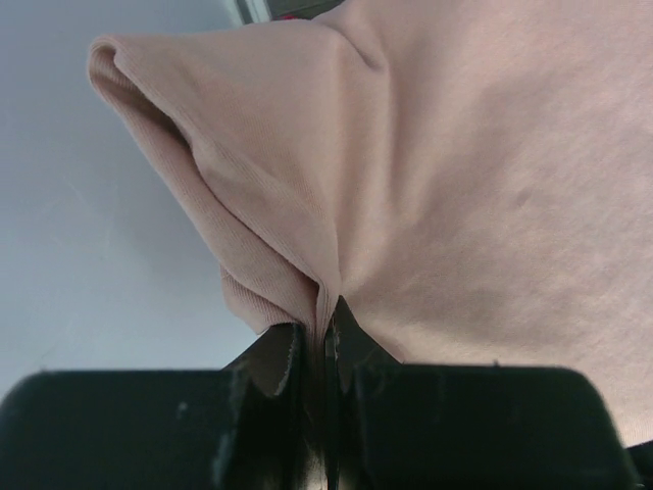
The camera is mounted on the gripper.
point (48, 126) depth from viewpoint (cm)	18
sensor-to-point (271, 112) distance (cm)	13
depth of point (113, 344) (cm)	22
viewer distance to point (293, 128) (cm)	14
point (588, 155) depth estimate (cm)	20
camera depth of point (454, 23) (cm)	18
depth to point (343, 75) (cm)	16
